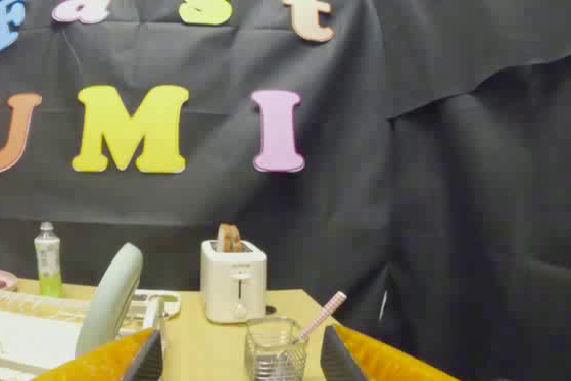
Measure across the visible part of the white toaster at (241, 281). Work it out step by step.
Physical size: about 13.0 cm
Edge pixels: (201, 281), (265, 281)
Size in the image = 265 - 201 = 64 px
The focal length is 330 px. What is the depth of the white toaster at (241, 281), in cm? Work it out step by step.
Depth = focal length * physical size / size in the image = 330 * 13.0 / 64 = 67.0 cm
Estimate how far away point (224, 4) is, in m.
1.006
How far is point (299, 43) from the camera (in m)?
1.068
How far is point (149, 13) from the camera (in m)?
0.941
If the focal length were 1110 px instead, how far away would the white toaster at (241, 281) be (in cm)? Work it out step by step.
Depth = focal length * physical size / size in the image = 1110 * 13.0 / 64 = 225.5 cm
